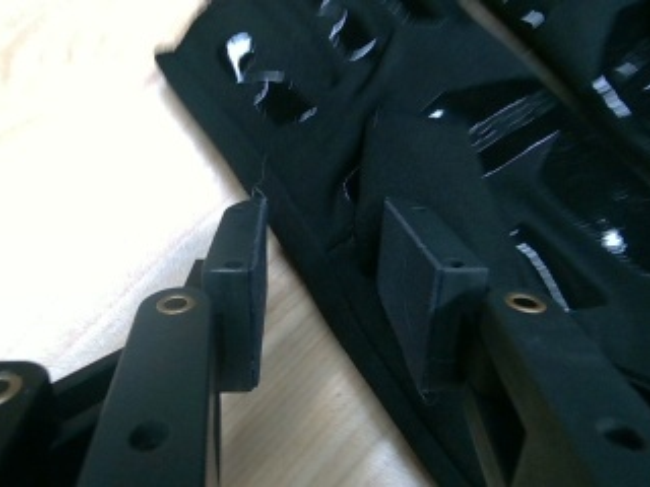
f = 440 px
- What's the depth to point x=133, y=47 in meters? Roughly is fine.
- Roughly 0.13m
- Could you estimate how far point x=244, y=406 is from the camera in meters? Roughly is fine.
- Roughly 0.10m
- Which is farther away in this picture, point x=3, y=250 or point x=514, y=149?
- Point x=514, y=149
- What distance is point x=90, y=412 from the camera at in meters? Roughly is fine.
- Roughly 0.06m
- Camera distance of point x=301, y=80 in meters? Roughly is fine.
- Roughly 0.12m
